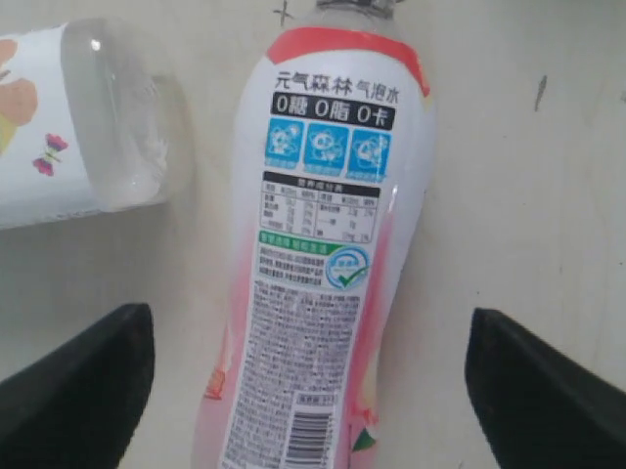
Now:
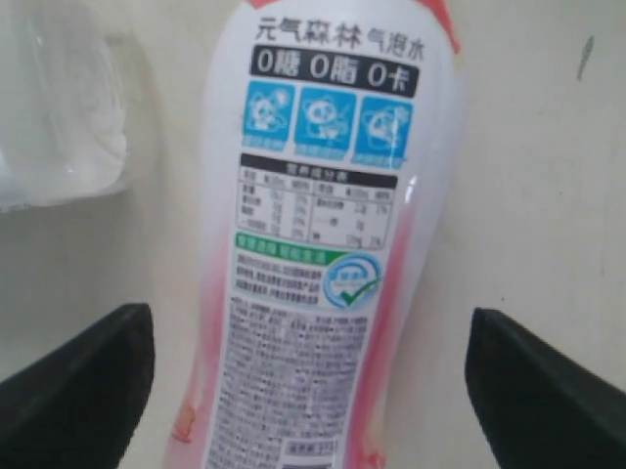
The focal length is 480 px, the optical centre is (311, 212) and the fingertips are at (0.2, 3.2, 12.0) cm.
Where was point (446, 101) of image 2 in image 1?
[417, 132]
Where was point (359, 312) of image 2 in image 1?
[353, 291]
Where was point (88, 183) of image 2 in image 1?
[140, 194]
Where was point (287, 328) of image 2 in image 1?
[298, 303]
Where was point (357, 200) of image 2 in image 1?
[350, 206]
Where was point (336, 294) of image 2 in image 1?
[335, 277]
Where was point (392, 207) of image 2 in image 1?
[377, 211]
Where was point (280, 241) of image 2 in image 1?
[292, 237]
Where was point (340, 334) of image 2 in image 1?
[339, 309]
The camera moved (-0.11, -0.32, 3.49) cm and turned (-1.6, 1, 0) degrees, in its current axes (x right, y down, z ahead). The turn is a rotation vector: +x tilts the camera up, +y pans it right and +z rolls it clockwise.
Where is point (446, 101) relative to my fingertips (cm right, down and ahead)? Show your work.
Match in image 1: (417, 132)
Lens distortion: small
Without the rotation = (417, 132) rotated by (1.6, -1, 0) degrees = (409, 118)
Parallax in x = 409 - 446 = -37 px
Pixels from centre = 409 - 311 = 98 px
Depth = (focal length * move right - pixels from centre * move ahead) / parallax = (480 * (-0.11) - 98 * 3.49) / (-37) = (-52.8 - 342.02) / (-37) = -394.82 / (-37) = 10.7 cm
Right of the camera = (x - centre x) * depth / focal length = (446 - 311) * 10.7 / 480 = 3.0 cm
Down from the camera = (y - centre y) * depth / focal length = (101 - 212) * 10.7 / 480 = -2.5 cm
From the fingertips = (right, down, depth) - fingertips = (3.0, -2.5, 10.7) - (0.2, 3.2, 12.0) = (2.8, -5.7, -1.3) cm
Between the fingers? no
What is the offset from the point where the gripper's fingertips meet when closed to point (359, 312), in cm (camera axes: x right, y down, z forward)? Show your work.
Match in image 1: (353, 291)
Lens distortion: small
Without the rotation = (353, 291) rotated by (1.6, -1, 0) degrees = (344, 277)
Parallax in y = 277 - 312 = -35 px
Pixels from centre = 277 - 212 = 65 px
Depth = (focal length * move down - pixels from centre * move ahead) / parallax = (480 * (-0.32) - 65 * 3.49) / (-35) = (-153.6 - 226.85) / (-35) = -380.45 / (-35) = 10.9 cm
Right of the camera = (x - centre x) * depth / focal length = (359 - 311) * 10.9 / 480 = 1.1 cm
Down from the camera = (y - centre y) * depth / focal length = (312 - 212) * 10.9 / 480 = 2.3 cm
From the fingertips = (right, down, depth) - fingertips = (1.1, 2.3, 10.9) - (0.2, 3.2, 12.0) = (0.9, -0.9, -1.1) cm
Between the fingers? maybe
